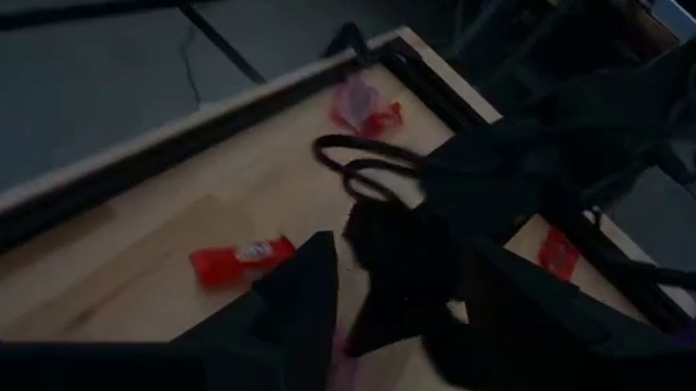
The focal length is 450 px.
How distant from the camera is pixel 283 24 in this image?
2239 mm

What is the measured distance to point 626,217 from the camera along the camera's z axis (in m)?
2.847

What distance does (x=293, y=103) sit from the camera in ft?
1.762

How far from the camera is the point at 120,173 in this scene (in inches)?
14.18

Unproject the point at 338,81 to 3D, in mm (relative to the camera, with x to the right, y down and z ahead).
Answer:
(-13, -159, 616)

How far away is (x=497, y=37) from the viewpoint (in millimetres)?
3007

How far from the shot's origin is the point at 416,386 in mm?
403

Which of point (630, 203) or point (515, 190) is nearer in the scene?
point (515, 190)

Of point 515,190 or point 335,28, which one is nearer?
point 515,190

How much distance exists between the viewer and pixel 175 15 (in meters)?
1.846

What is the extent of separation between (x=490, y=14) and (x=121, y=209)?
301.3 cm

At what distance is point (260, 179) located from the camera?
44.7cm

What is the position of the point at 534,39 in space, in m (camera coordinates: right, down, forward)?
(1.065, -0.893, 2.459)

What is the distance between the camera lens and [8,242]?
297 millimetres

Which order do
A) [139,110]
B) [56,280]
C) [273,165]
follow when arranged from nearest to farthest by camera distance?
[56,280]
[273,165]
[139,110]

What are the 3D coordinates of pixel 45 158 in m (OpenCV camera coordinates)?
(-0.824, -0.102, 1.231)

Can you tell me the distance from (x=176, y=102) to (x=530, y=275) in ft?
5.491

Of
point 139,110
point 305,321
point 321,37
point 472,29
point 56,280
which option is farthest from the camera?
point 472,29

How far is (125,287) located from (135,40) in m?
1.607

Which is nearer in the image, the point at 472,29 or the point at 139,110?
the point at 139,110

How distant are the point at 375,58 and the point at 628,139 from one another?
471 millimetres

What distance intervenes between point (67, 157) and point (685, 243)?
3.731m

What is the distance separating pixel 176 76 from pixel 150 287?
4.946 ft
